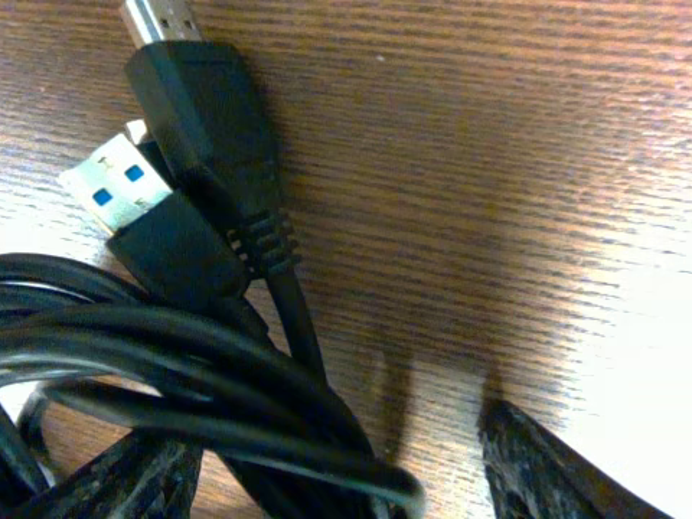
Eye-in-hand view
* **the spot at pixel (140, 413) depth estimate:** 75 mm
* **camera range to the spot at pixel (281, 49):** 89 mm
* **the spot at pixel (610, 326) depth from viewpoint:** 86 mm
* **sensor-to-spot at pixel (555, 430) distance:** 94 mm
* **the spot at pixel (212, 421) camera range:** 74 mm
* **true distance the spot at pixel (684, 274) to the spot at pixel (610, 326):** 15 mm
